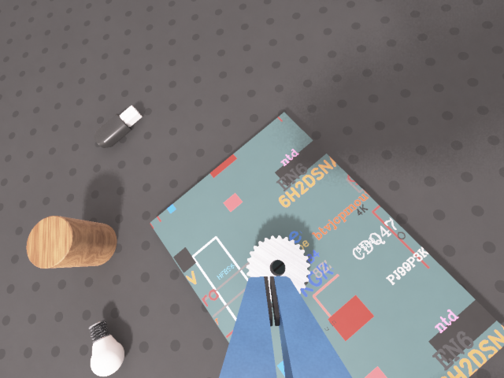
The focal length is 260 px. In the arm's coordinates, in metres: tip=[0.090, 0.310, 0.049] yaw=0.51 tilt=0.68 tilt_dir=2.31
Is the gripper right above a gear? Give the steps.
Gear: at (283, 253)
Where the gripper would land if lowered straight down: (279, 270)
Gap right in the picture: about 0.004 m
Gap up in the picture: about 0.011 m
Picture right, in the arm's axes = (cos(yaw), sin(yaw)) = (cos(0.51), sin(0.51)) = (0.873, 0.488)
Picture up, in the arm's axes = (-sin(yaw), cos(yaw)) = (-0.488, 0.873)
Move = gap right * picture right + gap up * picture up = 0.004 * (0.873, 0.488) + 0.011 * (-0.488, 0.873) = (-0.002, 0.012) m
New position = tip + move = (0.090, 0.310) + (-0.002, 0.012) = (0.088, 0.322) m
Distance to move = sqrt((-0.002)^2 + 0.012^2) = 0.012 m
Lined up (within 0.02 m)? 0.012 < 0.02, so yes
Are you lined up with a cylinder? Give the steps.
Cylinder: at (70, 242)
Where the gripper would land if lowered straight down: (279, 270)
Gap right in the picture: about -0.136 m
Gap up in the picture: about 0.021 m
Picture right, in the arm's axes = (cos(yaw), sin(yaw)) = (cos(0.51), sin(0.51)) = (0.873, 0.488)
Picture up, in the arm's axes = (-sin(yaw), cos(yaw)) = (-0.488, 0.873)
Move = gap right * picture right + gap up * picture up = -0.136 * (0.873, 0.488) + 0.021 * (-0.488, 0.873) = (-0.129, -0.048) m
New position = tip + move = (0.090, 0.310) + (-0.129, -0.048) = (-0.039, 0.262) m
Distance to move = sqrt((-0.129)^2 + (-0.048)^2) = 0.138 m
Lined up (within 0.02 m)? 0.138 >= 0.02, so no
